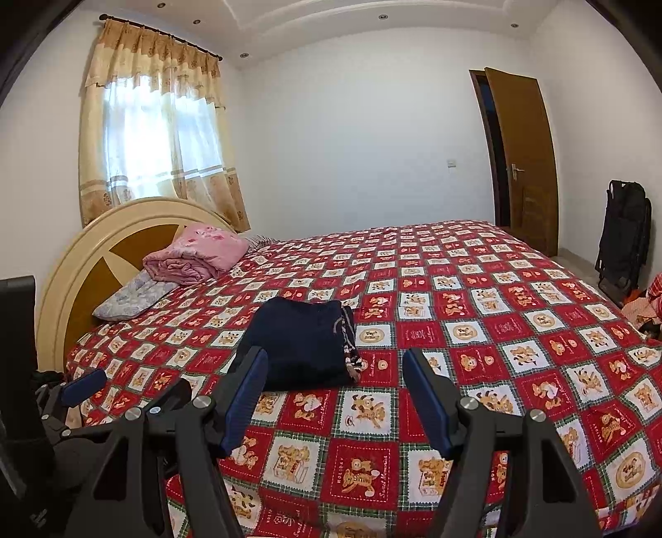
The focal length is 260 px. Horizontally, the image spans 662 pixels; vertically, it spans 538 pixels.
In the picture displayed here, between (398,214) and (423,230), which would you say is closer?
(423,230)

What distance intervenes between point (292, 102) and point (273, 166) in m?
0.72

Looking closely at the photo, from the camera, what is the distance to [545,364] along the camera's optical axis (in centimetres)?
30.2

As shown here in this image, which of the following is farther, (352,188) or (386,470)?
(352,188)

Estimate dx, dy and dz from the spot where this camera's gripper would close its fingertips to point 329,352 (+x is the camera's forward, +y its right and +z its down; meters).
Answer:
(0.280, -0.007, 0.074)

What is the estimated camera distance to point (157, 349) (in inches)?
23.12

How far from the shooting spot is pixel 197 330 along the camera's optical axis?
663 mm

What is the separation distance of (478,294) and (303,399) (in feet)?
1.63

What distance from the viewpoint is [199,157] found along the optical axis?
1.60 meters

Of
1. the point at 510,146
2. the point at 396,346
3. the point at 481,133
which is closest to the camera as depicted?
the point at 396,346

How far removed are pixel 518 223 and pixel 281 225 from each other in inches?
92.88

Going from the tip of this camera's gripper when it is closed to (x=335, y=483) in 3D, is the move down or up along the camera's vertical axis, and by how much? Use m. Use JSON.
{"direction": "down", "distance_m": 0.211}

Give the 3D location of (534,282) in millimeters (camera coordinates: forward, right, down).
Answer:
(550, 561, -6)

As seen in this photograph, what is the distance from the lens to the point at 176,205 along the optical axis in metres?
1.41

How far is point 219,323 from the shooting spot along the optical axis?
0.69 metres

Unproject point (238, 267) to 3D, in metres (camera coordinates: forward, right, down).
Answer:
(1.294, -0.505, -0.096)

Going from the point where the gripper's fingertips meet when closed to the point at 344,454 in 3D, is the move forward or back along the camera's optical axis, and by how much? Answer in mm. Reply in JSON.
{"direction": "forward", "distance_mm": 152}

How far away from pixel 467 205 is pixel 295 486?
2.60 metres

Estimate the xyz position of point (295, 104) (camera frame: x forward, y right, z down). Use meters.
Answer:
(2.045, -0.381, -1.790)

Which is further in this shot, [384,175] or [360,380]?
[384,175]

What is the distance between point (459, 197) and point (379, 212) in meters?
0.84

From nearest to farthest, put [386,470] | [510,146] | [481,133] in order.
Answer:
[386,470] < [510,146] < [481,133]

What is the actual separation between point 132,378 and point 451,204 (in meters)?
2.62

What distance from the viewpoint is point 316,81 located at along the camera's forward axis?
6.368 feet

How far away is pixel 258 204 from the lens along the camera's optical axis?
237.2 cm

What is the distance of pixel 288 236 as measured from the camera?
8.163 feet

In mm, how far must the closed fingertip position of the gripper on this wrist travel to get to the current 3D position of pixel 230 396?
59
